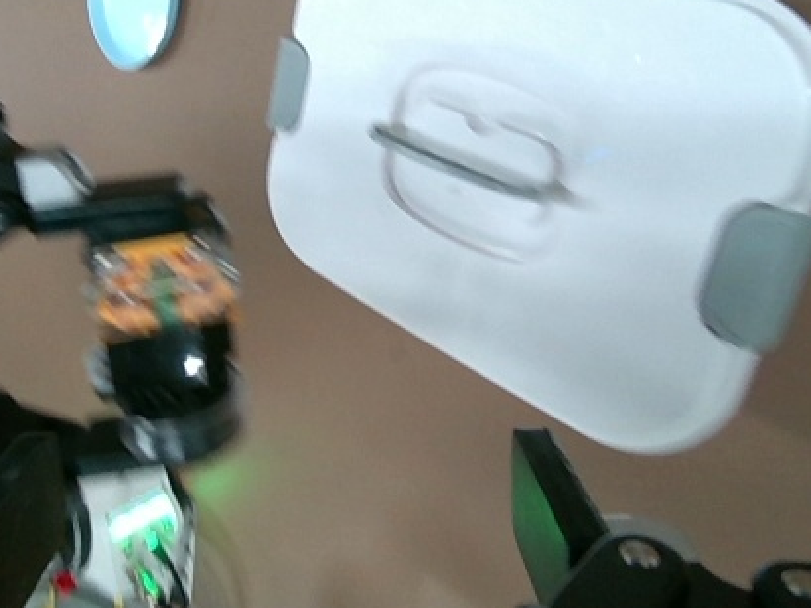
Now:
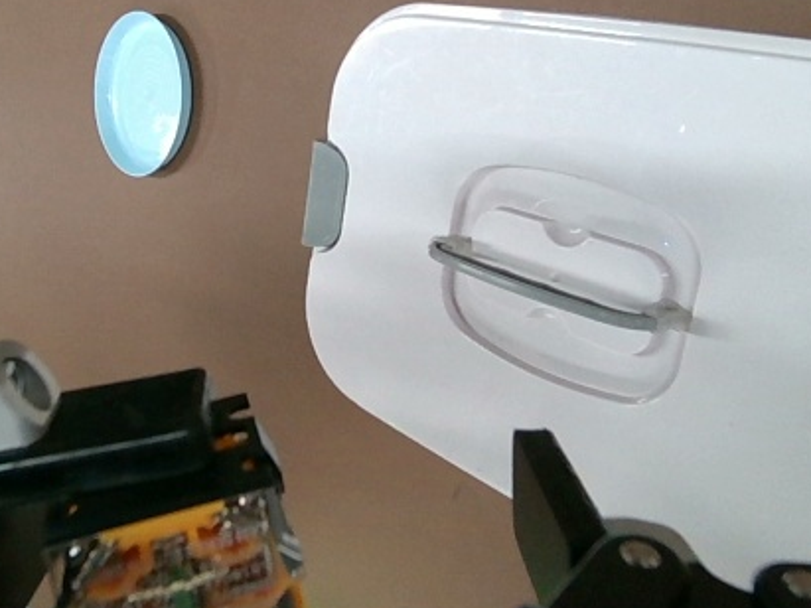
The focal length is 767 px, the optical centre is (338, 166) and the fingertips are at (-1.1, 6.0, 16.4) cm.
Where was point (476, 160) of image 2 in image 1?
[416, 61]
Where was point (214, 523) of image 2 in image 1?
[184, 251]
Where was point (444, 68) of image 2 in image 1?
out of view
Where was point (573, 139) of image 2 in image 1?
[493, 46]
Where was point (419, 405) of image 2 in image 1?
[360, 269]
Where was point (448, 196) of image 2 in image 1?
[391, 90]
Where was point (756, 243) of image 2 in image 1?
[623, 136]
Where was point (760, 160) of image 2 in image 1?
[633, 70]
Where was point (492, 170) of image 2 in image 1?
[428, 69]
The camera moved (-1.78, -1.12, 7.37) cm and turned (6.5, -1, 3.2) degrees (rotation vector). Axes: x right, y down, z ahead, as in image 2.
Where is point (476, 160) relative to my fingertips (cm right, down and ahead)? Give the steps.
Same point in image 1: (416, 61)
Lens distortion: small
With the camera's turn undone = (416, 61) rotated by (-6.5, 1, -3.2) degrees = (425, 144)
Shift in x = 425 - 476 = -51 px
Pixels from centre = 425 - 338 = 87 px
Depth = (focal length * move right - pixels from centre * move ahead) / shift = (767 * (-1.78) - 87 * 7.37) / (-51) = (-1365.26 - 641.19) / (-51) = -2006.45 / (-51) = 39.3 cm
Right of the camera = (x - centre x) * depth / focal length = (476 - 338) * 39.3 / 767 = 7.1 cm
Down from the camera = (y - centre y) * depth / focal length = (160 - 166) * 39.3 / 767 = -0.3 cm
Offset = (right, down, depth) - fingertips = (7.1, -0.3, 39.3) - (-1.1, 6.0, 16.4) = (8.2, -6.3, 22.9) cm
Between the fingers? no
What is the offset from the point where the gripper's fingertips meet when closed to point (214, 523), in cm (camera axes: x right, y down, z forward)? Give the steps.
Same point in image 1: (184, 251)
Lens distortion: small
With the camera's turn undone = (184, 251) rotated by (-6.5, 1, -3.2) degrees = (202, 348)
Shift in y = 348 - 523 = -175 px
Pixels from centre = 348 - 166 = 182 px
Depth = (focal length * move down - pixels from centre * move ahead) / shift = (767 * (-1.12) - 182 * 7.37) / (-175) = (-859.04 - 1341.34) / (-175) = -2200.38 / (-175) = 12.6 cm
Right of the camera = (x - centre x) * depth / focal length = (214 - 338) * 12.6 / 767 = -2.0 cm
Down from the camera = (y - centre y) * depth / focal length = (523 - 166) * 12.6 / 767 = 5.9 cm
Offset = (right, down, depth) - fingertips = (-2.0, 5.9, 12.6) - (-1.1, 6.0, 16.4) = (-0.9, -0.1, -3.8) cm
Between the fingers? maybe
